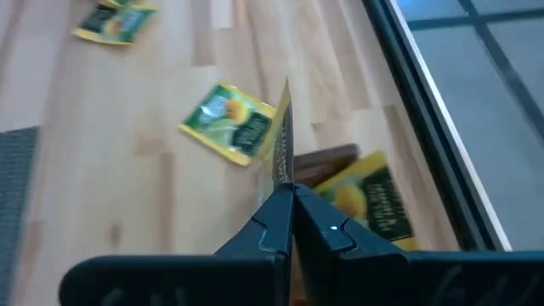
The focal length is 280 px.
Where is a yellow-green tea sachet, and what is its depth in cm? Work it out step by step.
Pixel: (229, 122)
Edges: (213, 148), (245, 94)
Span in the image = sqrt((245 - 213)^2 + (148 - 94)^2) = 63 px
True span: about 6.4 cm
Depth = focal length * true span / span in the image = 280 * 6.4 / 63 = 28.4 cm
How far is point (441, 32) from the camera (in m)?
1.44
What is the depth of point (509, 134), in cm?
120.7
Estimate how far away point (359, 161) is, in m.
0.19
